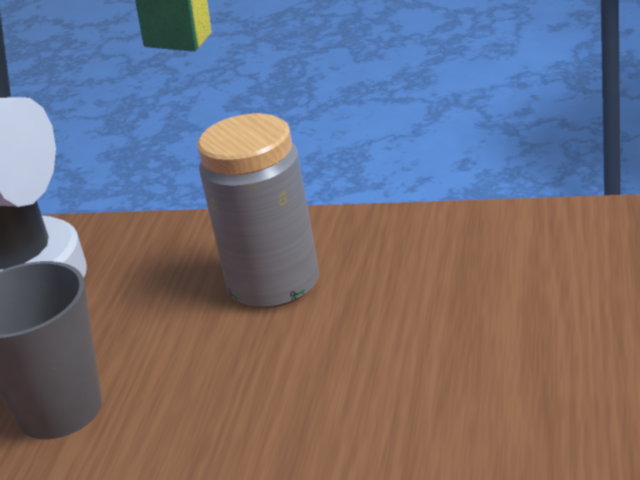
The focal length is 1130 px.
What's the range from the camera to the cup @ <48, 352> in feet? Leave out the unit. 2.2
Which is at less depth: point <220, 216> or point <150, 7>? point <220, 216>
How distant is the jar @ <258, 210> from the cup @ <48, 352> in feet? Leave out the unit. 0.6
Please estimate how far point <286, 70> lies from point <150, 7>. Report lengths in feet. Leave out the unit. 5.6
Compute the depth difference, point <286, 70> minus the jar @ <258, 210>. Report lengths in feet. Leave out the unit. 6.5
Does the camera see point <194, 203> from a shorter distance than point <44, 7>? Yes.
